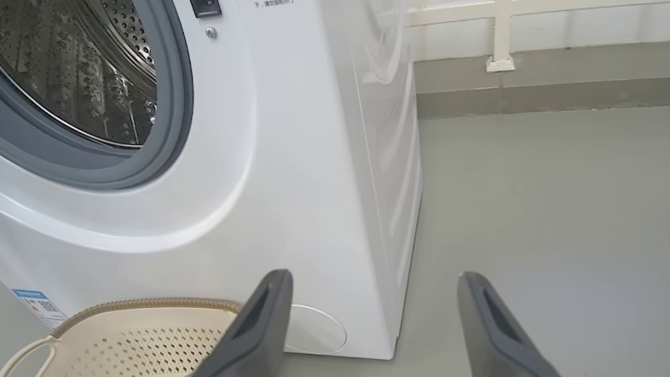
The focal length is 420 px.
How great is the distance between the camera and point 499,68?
102.7 cm

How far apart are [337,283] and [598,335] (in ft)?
1.16

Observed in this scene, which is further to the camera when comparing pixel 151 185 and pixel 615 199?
pixel 615 199

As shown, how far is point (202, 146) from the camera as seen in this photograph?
1.355 feet

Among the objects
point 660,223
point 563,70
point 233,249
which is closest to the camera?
point 233,249

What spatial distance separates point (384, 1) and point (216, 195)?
27.6cm

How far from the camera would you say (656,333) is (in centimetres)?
48.8

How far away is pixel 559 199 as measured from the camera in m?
0.72

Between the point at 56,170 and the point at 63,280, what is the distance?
0.19 m

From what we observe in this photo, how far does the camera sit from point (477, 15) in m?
0.98

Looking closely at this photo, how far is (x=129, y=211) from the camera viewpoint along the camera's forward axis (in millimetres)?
491

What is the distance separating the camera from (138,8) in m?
0.34

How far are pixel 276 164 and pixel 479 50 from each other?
35.05 inches

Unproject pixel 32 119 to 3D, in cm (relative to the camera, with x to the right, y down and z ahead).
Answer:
(-36.2, -8.2, 51.9)

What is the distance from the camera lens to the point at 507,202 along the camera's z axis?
29.44 inches

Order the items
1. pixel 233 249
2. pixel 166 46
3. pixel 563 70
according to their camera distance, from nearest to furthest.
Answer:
pixel 166 46, pixel 233 249, pixel 563 70

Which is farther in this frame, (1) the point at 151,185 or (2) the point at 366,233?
(1) the point at 151,185

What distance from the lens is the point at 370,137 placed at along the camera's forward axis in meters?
0.41

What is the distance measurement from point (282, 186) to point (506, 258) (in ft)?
1.38

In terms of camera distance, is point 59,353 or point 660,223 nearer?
point 59,353

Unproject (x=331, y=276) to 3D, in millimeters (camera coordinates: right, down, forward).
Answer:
(-4, 97, 453)

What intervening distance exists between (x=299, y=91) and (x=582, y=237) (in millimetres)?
548

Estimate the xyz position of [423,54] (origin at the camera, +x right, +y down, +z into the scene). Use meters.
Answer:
(0.237, -0.358, 1.123)
